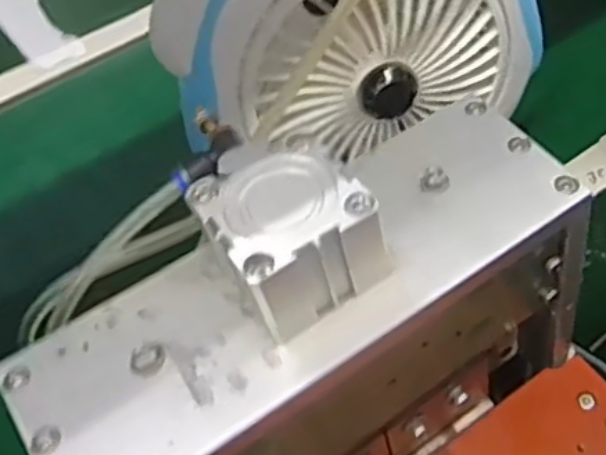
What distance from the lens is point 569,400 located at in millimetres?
397

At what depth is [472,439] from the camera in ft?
1.306

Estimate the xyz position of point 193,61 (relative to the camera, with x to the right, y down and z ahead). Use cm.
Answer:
(-6.4, -10.1, 50.3)

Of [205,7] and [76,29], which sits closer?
[205,7]

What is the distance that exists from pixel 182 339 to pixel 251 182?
2.53 inches

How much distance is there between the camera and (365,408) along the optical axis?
33.1 cm

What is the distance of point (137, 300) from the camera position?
0.325 meters

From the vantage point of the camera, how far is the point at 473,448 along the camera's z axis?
39.5 centimetres

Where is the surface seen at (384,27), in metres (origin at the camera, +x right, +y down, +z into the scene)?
(0.052, -0.125, 0.496)

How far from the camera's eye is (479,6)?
509mm

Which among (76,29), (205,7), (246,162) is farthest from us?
(76,29)

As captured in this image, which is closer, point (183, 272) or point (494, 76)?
point (183, 272)

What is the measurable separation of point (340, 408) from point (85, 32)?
64.6cm

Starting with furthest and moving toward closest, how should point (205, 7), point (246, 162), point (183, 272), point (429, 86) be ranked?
point (429, 86) → point (205, 7) → point (183, 272) → point (246, 162)

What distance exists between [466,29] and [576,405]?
0.840ft

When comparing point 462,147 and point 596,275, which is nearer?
point 462,147

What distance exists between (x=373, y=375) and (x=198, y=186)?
10.2 cm

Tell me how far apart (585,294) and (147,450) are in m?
0.377

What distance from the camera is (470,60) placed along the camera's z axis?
0.534m

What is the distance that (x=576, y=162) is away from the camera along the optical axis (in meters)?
0.630

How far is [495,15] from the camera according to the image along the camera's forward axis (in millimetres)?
518

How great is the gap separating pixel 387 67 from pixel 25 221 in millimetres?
345

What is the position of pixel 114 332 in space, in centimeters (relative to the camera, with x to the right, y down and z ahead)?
(-6.9, 3.9, 31.5)
